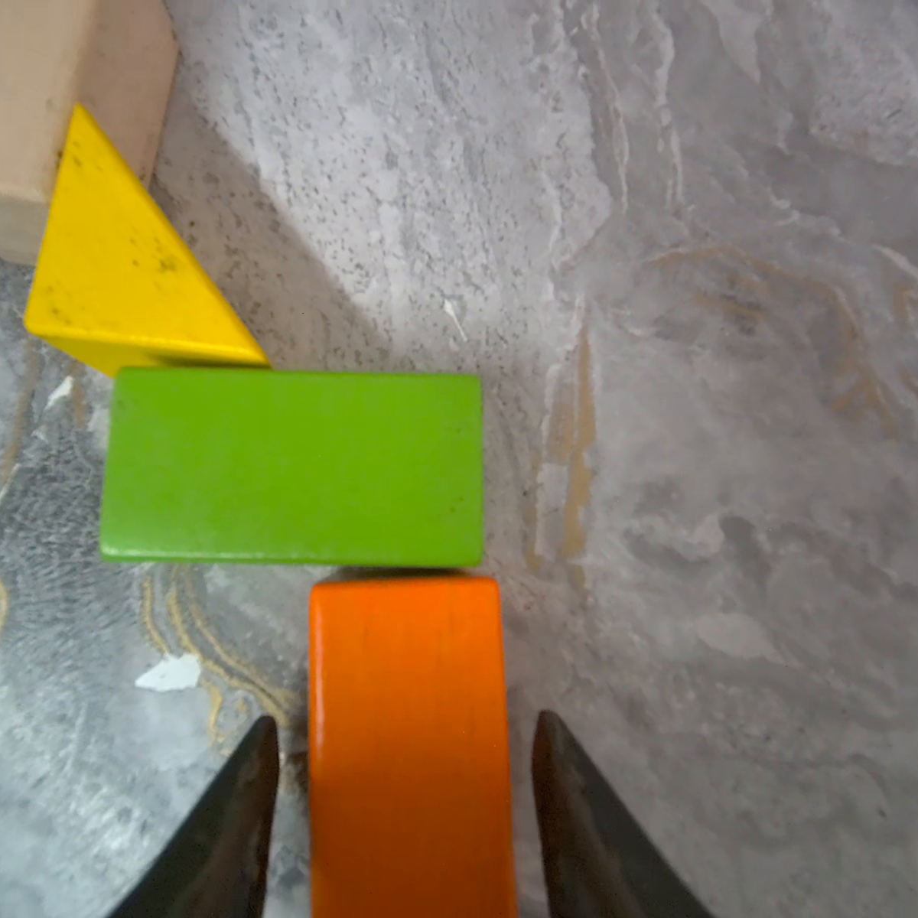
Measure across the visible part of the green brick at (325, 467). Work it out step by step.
Real size: about 6.0 cm
Opposite edges: (107, 463), (482, 470)
Size in the image = sqrt((482 - 107)^2 + (470 - 463)^2) = 375 px
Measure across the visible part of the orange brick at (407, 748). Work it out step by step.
Real size: about 3.0 cm
Opposite edges: (309, 750), (507, 746)
Size in the image = sqrt((507 - 309)^2 + (750 - 746)^2) = 198 px
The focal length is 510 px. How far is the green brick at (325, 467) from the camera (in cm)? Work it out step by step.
Distance = focal length * real size / size in the image = 510 * 6.0 / 375 = 8.2 cm
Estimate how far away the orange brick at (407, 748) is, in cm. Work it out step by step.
Distance = focal length * real size / size in the image = 510 * 3.0 / 198 = 7.7 cm
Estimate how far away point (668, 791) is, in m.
0.103
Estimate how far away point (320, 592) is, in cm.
8.1
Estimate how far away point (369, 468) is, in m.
0.083
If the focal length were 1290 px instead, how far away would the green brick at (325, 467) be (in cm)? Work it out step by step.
Distance = focal length * real size / size in the image = 1290 * 6.0 / 375 = 20.6 cm
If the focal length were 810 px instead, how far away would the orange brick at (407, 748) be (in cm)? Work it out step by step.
Distance = focal length * real size / size in the image = 810 * 3.0 / 198 = 12.3 cm
